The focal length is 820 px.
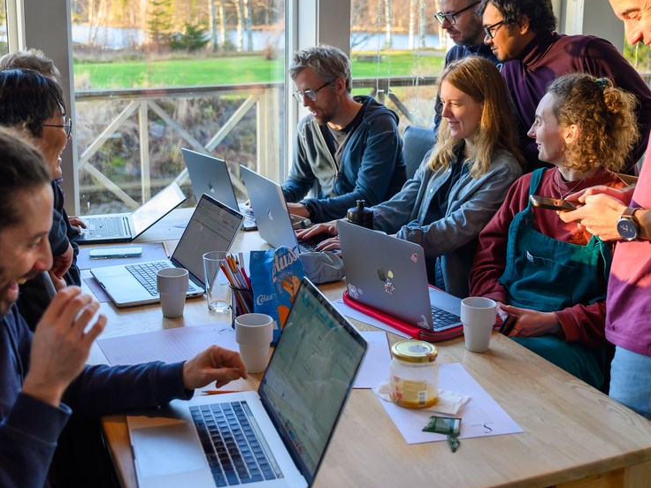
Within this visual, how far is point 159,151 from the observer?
368cm

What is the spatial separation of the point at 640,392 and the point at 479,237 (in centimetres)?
79

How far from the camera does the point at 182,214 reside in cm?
306

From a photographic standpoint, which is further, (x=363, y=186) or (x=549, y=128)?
(x=363, y=186)

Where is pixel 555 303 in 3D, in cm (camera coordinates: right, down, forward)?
(58, 15, 207)

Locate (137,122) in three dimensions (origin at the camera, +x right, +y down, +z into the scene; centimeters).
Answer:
(-83, -53, 360)

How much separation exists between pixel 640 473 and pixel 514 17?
1.76 m

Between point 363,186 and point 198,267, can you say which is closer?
point 198,267

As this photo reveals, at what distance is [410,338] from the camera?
5.81 ft

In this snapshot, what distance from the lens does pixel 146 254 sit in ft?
8.38

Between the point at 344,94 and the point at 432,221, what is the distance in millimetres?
780

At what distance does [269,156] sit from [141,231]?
4.16 feet

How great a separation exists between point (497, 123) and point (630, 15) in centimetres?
88

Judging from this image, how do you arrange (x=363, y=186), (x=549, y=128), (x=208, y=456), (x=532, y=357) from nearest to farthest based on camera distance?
(x=208, y=456), (x=532, y=357), (x=549, y=128), (x=363, y=186)

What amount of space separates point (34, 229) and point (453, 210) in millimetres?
1633

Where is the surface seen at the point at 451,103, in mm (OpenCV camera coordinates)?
(390, -434, 2529)

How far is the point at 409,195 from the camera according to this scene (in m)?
2.93

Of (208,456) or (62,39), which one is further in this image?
(62,39)

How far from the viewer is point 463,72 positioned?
8.26ft

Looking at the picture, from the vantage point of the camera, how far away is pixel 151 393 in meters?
1.43

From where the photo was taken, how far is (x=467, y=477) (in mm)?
1230

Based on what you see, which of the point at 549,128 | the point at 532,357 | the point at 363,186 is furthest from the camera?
the point at 363,186

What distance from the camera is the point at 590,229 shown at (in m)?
1.73
